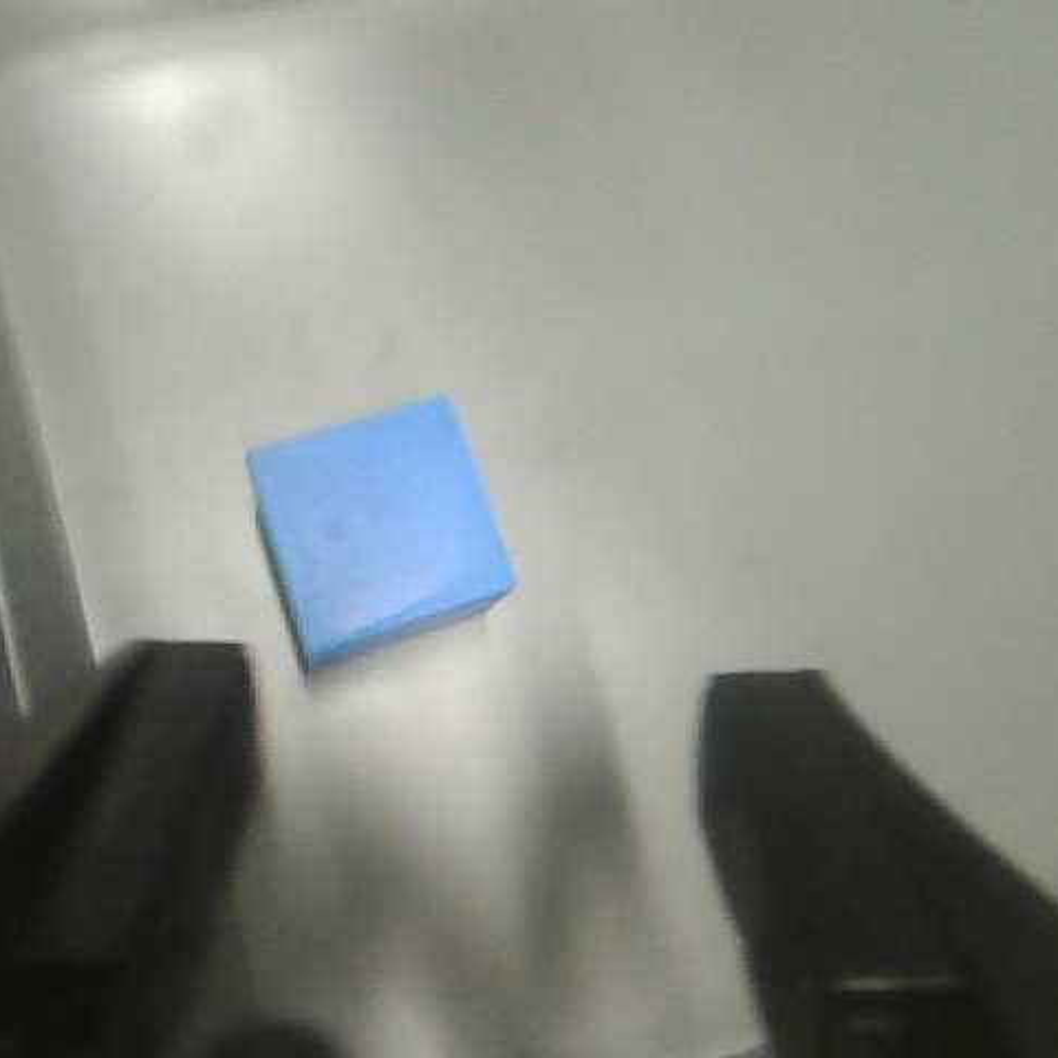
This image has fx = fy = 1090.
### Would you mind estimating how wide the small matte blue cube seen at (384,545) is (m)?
0.036 metres

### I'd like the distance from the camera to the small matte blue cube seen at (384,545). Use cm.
17.6 centimetres

